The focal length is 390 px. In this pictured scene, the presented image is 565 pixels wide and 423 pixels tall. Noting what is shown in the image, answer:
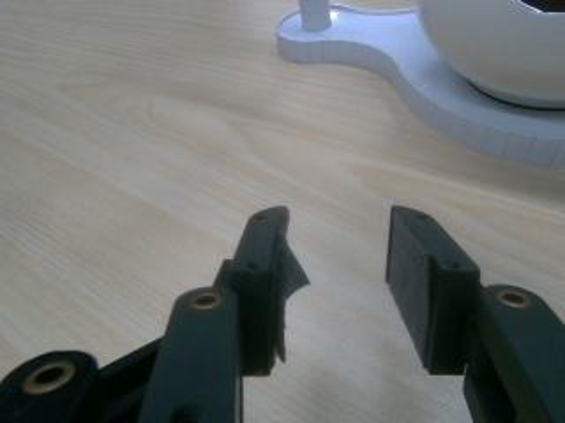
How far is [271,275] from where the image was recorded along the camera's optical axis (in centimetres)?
7.3

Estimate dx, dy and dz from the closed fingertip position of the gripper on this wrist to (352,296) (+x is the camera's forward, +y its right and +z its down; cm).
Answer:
(3.4, 1.2, 2.6)

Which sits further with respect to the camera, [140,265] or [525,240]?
[140,265]

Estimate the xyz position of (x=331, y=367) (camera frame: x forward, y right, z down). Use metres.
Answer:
(0.130, 0.017, 0.053)

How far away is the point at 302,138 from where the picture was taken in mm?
210

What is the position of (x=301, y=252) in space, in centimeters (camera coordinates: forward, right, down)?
(16.2, 0.8, 1.8)

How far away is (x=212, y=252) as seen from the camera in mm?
172

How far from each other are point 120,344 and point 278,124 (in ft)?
0.452

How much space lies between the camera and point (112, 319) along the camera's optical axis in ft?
0.526

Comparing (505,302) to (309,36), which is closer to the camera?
(505,302)

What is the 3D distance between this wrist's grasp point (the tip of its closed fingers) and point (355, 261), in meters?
0.048

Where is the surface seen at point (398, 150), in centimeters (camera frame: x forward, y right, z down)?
(19.1, 5.8, -3.1)

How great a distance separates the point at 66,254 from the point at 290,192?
0.367 feet

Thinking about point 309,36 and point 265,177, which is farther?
point 309,36

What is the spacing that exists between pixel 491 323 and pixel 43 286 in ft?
0.610

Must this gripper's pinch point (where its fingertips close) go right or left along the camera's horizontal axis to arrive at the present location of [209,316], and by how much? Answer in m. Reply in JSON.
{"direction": "left", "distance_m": 0.027}

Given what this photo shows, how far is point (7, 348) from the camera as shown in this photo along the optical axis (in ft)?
0.530

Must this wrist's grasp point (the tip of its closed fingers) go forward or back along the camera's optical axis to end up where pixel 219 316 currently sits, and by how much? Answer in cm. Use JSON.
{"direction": "back", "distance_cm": 4.7}

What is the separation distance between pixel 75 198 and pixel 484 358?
21.4 cm

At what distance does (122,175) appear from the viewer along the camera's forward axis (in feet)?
0.720

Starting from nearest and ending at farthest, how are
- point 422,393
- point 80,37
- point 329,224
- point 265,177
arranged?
1. point 422,393
2. point 329,224
3. point 265,177
4. point 80,37

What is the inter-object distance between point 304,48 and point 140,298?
0.611ft

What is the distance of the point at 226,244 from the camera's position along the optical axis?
0.174 metres

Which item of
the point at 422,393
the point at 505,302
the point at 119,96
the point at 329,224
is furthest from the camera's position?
the point at 119,96

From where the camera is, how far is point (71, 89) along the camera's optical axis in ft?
0.978

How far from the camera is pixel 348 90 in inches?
9.05

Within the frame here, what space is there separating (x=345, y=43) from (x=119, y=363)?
23.2 centimetres
